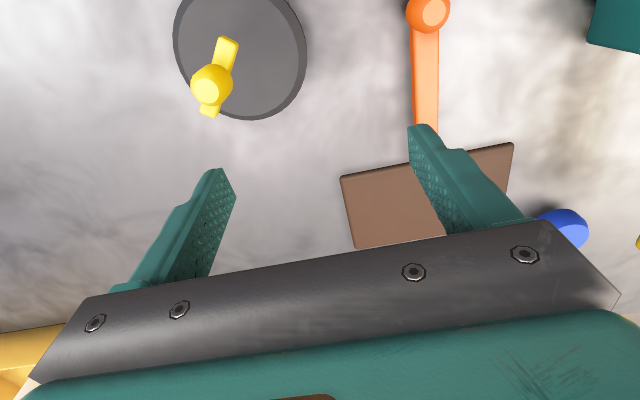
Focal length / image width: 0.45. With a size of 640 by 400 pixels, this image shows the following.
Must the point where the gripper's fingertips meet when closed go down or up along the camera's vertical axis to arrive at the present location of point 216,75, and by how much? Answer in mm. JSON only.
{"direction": "up", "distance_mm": 43}

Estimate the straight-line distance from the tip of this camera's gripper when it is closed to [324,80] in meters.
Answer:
0.115

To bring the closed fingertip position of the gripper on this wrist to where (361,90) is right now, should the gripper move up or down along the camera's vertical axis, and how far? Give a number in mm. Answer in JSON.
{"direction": "up", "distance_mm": 71}

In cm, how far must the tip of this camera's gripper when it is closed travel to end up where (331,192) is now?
14.9

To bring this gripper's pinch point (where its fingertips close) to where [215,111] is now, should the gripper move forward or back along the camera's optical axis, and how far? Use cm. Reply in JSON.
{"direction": "forward", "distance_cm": 2.0}

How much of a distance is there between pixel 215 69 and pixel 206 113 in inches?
1.20

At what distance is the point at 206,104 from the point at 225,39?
34 mm

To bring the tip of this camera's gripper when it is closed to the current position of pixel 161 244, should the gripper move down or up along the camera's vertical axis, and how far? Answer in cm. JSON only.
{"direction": "down", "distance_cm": 3.4}

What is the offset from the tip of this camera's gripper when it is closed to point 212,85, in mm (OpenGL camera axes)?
(-50, 38, 6)

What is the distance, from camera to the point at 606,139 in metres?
0.270

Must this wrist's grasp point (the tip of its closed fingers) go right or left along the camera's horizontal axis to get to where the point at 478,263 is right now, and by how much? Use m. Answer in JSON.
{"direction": "right", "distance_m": 0.033}

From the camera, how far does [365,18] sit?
21.2cm

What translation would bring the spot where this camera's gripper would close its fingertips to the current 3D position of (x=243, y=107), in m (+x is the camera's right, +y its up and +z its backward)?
(-0.058, 0.054, -0.080)

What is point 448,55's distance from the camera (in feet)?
0.745

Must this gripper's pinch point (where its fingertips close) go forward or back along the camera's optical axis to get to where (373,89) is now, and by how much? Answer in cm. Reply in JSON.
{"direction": "forward", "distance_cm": 9.0}

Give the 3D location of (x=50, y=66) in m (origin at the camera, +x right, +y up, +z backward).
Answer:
(-0.206, 0.102, -0.228)

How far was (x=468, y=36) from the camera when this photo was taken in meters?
0.220

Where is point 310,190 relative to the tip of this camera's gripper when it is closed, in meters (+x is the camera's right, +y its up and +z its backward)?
(-0.007, -0.009, -0.146)

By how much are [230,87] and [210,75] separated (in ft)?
0.047

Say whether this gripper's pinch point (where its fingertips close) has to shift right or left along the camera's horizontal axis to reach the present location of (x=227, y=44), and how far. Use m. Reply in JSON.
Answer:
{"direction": "left", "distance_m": 0.045}
